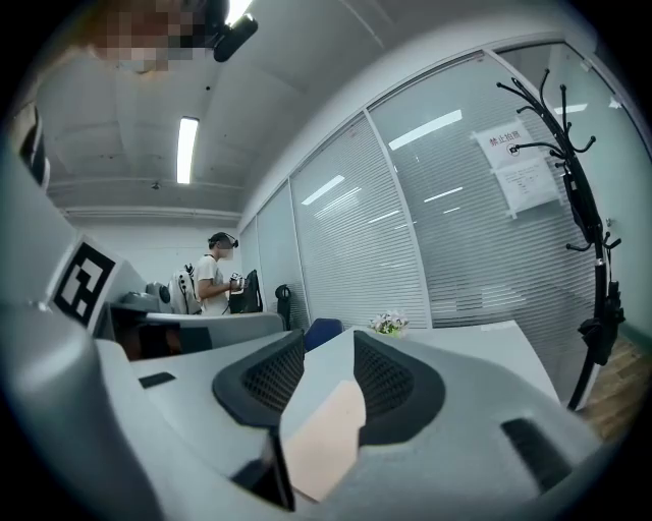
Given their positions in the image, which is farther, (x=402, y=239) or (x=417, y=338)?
(x=402, y=239)

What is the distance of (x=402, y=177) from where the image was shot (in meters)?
0.810

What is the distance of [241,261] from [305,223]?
233.9 centimetres

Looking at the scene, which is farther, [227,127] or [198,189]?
[198,189]

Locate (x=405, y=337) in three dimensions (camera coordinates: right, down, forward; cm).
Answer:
(41.3, 43.2, 69.9)

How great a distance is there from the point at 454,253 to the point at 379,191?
22.92 inches

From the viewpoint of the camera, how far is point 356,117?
0.986 m

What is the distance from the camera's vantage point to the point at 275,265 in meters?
1.928

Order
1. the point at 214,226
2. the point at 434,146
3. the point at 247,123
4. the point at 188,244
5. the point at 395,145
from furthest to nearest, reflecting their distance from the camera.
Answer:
the point at 214,226
the point at 188,244
the point at 247,123
the point at 395,145
the point at 434,146

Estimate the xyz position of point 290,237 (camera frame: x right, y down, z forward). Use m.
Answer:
(-0.405, -0.198, 1.658)

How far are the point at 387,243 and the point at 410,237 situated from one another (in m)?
0.143

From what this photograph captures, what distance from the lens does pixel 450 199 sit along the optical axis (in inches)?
25.16

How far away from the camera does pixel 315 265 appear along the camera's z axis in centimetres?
137.9

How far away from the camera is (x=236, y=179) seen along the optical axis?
9.577 feet

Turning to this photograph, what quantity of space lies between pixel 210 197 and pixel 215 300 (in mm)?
3020

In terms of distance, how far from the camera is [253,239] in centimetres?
251.2

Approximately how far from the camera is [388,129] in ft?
2.725
